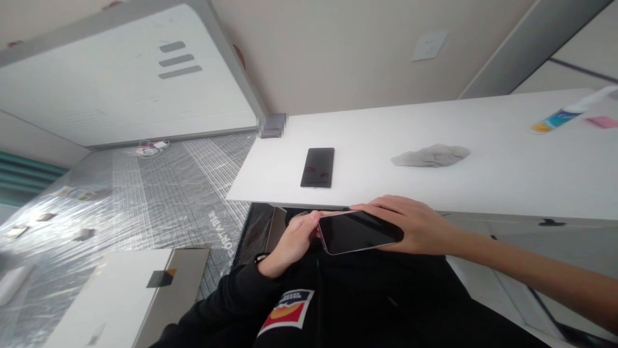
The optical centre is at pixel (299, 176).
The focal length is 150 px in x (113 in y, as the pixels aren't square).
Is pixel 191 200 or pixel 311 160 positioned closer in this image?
pixel 311 160

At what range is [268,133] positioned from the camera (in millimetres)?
532

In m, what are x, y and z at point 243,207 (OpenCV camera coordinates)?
(-0.206, 0.153, 0.564)

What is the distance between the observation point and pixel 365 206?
23.6cm

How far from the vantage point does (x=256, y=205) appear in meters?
0.576

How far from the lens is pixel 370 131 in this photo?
429 millimetres

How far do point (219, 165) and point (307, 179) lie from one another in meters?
0.577

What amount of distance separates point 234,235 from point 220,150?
0.597 meters

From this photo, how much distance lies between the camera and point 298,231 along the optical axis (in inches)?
9.00

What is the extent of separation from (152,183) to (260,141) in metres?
0.704

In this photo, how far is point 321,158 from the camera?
387 mm

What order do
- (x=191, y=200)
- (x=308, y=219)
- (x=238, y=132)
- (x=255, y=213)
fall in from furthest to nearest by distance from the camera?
(x=238, y=132) > (x=191, y=200) > (x=255, y=213) > (x=308, y=219)

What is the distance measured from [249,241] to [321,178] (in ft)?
1.349

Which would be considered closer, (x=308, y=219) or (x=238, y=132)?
(x=308, y=219)

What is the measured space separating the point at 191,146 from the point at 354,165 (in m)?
0.994

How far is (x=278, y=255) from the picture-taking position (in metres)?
0.233

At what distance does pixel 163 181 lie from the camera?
0.782 m

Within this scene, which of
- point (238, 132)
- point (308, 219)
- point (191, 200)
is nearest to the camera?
point (308, 219)

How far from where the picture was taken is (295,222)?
248mm

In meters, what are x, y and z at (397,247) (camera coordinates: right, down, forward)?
(0.140, 0.133, 0.217)

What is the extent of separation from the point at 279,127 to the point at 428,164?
0.448 meters

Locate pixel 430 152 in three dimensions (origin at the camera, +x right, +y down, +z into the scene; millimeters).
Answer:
(296, -71, 346)
